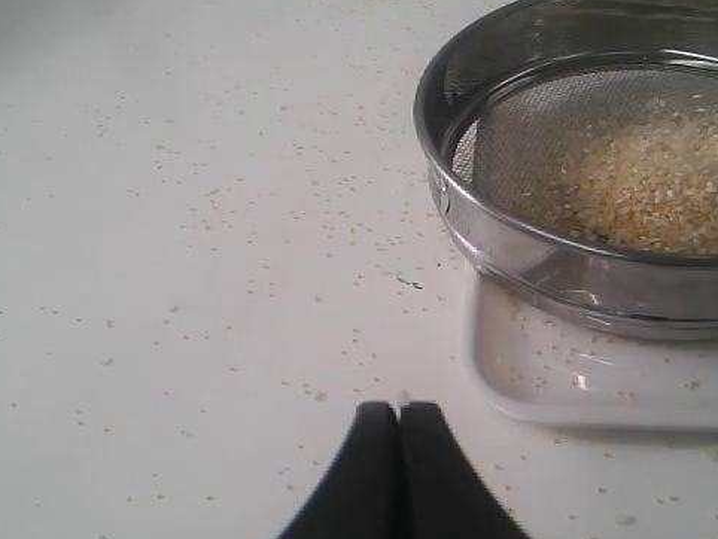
### Less than 6 inches from the camera: is that where the surface at x=651, y=456 is?
No

### I'd like to know the distance between the surface at x=611, y=66 and the surface at x=29, y=441. In inches, please.
13.0

### Looking at this photo, would you say the surface at x=52, y=402 is nearer to the camera than the surface at x=611, y=66?
Yes

### Compare the surface at x=496, y=170 with the surface at x=29, y=441: which one is closer to the camera?
surface at x=29, y=441

### Camera-to-surface at x=358, y=249 range, in inches?
13.7

### what is distance of the surface at x=461, y=407 to the camera
In inches, please.
10.9

